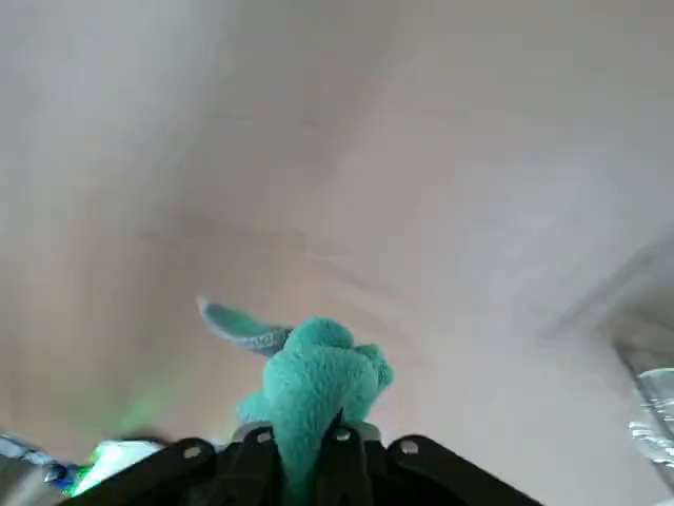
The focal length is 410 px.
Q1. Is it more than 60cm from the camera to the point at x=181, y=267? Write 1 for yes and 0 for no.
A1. 0

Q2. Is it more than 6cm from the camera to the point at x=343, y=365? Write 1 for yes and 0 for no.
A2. 1

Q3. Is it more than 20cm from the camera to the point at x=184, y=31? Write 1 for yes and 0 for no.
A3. 1

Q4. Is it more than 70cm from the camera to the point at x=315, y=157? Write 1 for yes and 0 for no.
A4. 0

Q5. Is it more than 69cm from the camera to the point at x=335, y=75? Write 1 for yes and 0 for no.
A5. 0

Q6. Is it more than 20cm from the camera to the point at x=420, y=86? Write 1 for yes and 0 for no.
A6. 1

